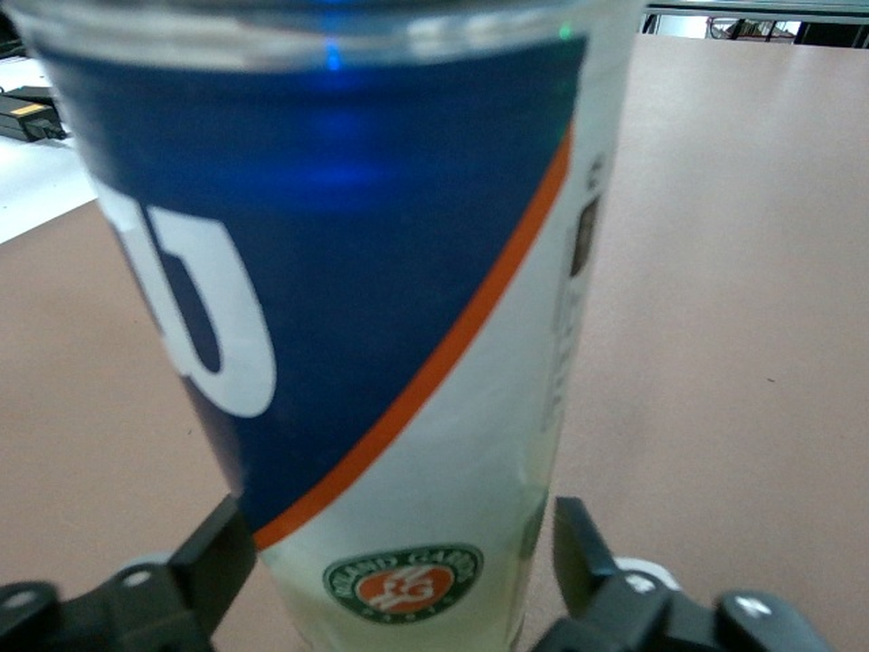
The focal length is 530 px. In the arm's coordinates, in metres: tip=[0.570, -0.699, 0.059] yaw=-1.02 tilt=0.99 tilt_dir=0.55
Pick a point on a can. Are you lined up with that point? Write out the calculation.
Can: pixel (408, 340)
Where the gripper would land if lowered straight down: (416, 621)
Offset right in the picture ≈ 0.007 m
Offset up in the picture ≈ -0.023 m, ignoring height (the point only appears above the landing spot because of the viewpoint)
Picture right, in the arm's axes = (cos(yaw), sin(yaw)) = (cos(-1.02), sin(-1.02)) = (0.523, -0.852)
Picture up, in the arm's axes = (-sin(yaw), cos(yaw)) = (0.852, 0.523)
Move = offset right * picture right + offset up * picture up = 0.007 * (0.523, -0.852) + (-0.023) * (0.852, 0.523) = (-0.016, -0.018) m
Target = tip + move = (0.570, -0.699) + (-0.016, -0.018) = (0.554, -0.717) m
Length of the move = sqrt((-0.016)^2 + (-0.018)^2) = 0.024 m
Lined up (within 0.02 m)? 0.024 >= 0.02, so no
